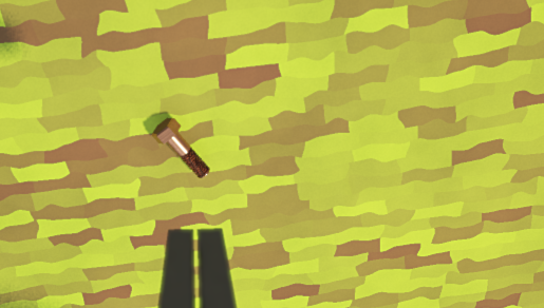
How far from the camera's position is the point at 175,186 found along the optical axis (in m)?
0.268

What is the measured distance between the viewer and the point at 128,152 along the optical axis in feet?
0.836

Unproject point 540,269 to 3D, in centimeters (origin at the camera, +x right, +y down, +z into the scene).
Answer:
(16.2, 7.1, 33.6)

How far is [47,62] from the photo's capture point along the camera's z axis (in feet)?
0.751

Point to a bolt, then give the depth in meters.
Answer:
(180,146), 0.248 meters

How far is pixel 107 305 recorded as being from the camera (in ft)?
0.962

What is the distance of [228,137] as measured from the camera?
26.1 centimetres

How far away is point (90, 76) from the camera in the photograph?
0.235m

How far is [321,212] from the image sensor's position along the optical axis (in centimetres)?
29.1

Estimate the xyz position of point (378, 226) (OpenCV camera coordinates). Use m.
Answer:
(0.059, 0.041, 0.301)

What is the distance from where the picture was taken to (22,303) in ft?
0.927
